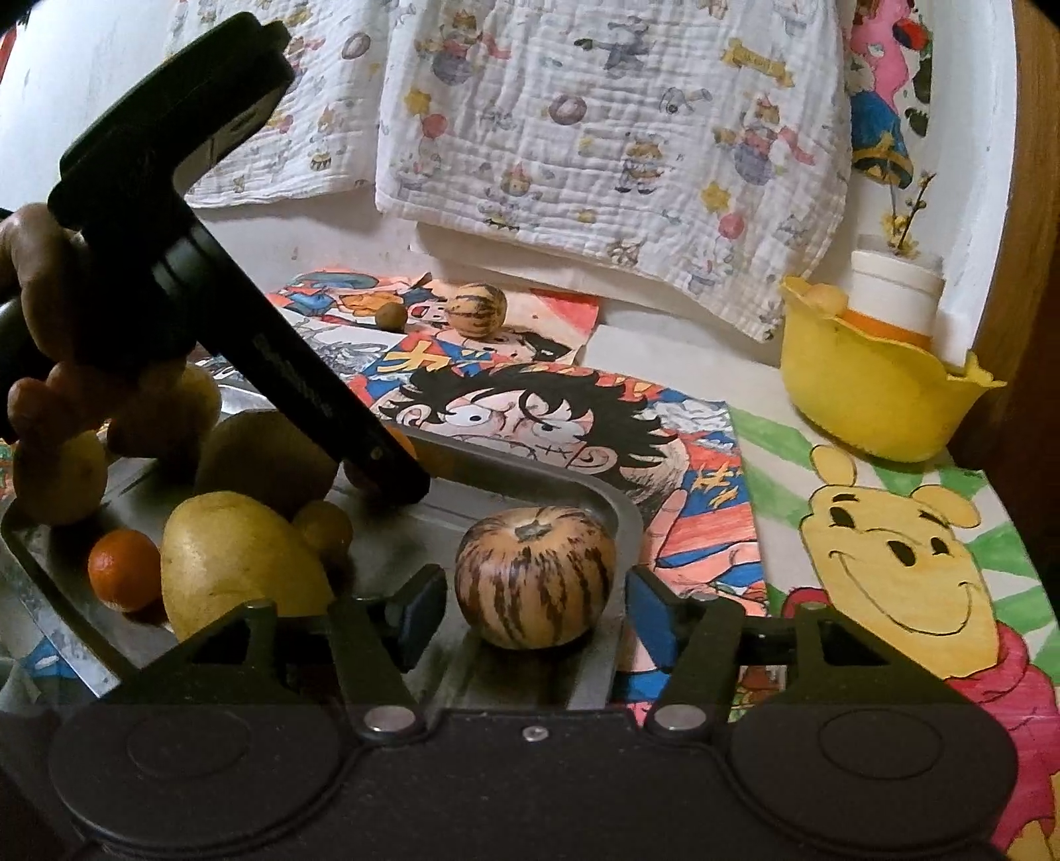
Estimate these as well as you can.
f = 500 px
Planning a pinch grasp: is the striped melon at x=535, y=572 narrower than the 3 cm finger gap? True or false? False.
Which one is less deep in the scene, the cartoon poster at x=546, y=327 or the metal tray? The metal tray.
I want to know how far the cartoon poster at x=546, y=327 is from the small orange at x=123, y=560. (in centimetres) Approximately 42.2 cm.
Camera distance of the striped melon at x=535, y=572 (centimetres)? Approximately 12.5 cm.
